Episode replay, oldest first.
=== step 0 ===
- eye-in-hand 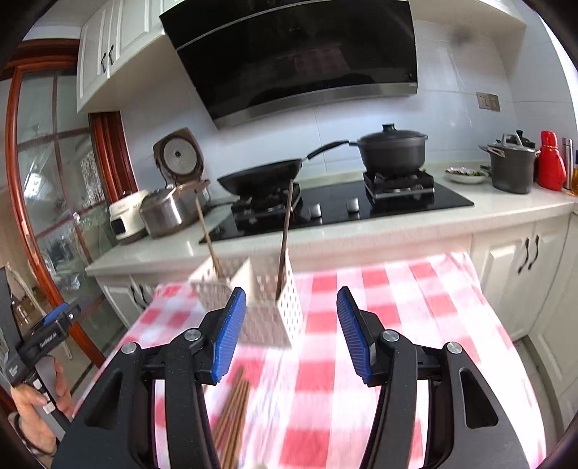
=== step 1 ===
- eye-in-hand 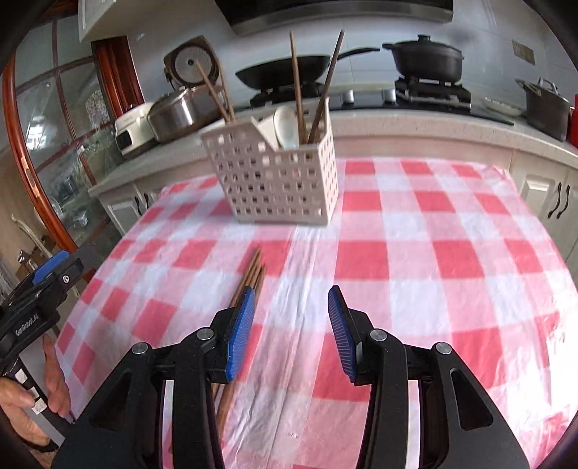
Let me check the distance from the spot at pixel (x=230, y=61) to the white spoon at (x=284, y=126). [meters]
0.896m.
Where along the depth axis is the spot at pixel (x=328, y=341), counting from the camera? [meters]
0.171m.
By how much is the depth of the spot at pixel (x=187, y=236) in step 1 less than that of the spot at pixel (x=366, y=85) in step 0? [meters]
0.360m.
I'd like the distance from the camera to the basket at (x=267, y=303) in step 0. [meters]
0.298m.
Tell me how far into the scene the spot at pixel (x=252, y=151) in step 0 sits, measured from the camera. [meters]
1.002m.
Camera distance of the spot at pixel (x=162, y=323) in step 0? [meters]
0.457m.
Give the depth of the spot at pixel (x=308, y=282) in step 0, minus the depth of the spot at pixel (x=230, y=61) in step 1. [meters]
-0.273m.
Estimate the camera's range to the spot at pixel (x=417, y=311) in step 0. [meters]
0.335m.
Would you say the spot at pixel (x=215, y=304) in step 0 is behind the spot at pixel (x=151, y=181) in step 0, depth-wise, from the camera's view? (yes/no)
No.
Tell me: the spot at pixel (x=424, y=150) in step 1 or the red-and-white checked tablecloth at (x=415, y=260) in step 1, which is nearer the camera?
The red-and-white checked tablecloth at (x=415, y=260) in step 1.
